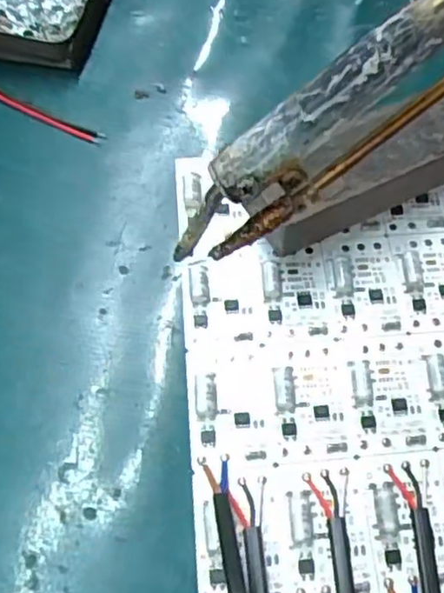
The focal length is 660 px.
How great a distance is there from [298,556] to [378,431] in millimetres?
45

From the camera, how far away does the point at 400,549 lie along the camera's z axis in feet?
0.630

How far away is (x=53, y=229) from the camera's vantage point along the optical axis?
246mm

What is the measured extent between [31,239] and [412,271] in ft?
0.449

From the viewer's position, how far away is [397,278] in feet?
0.764

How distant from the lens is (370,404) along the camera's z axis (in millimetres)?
211

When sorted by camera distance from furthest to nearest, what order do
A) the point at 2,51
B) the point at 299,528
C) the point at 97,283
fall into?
1. the point at 2,51
2. the point at 97,283
3. the point at 299,528

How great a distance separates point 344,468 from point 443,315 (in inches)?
2.58

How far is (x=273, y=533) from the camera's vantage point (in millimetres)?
195

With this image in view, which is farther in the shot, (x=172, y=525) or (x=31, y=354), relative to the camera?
(x=31, y=354)

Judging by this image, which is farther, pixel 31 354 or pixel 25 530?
pixel 31 354

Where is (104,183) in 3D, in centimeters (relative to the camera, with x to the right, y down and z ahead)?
(-4.5, -4.3, 25.5)

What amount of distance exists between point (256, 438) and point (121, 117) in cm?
14.2

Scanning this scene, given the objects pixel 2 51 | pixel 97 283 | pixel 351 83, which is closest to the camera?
pixel 351 83

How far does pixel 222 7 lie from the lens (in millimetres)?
294

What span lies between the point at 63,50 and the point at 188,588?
210 millimetres

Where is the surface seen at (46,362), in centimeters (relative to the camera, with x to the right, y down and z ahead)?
(-5.8, 2.2, 22.3)

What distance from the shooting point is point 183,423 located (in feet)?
0.691

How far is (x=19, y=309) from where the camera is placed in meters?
0.231

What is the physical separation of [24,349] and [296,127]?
12.8 centimetres

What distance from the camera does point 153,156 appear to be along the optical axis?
26.0 centimetres

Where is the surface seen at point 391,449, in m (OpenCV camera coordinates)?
(0.053, 0.048, 0.205)

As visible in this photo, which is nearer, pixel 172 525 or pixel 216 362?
pixel 172 525
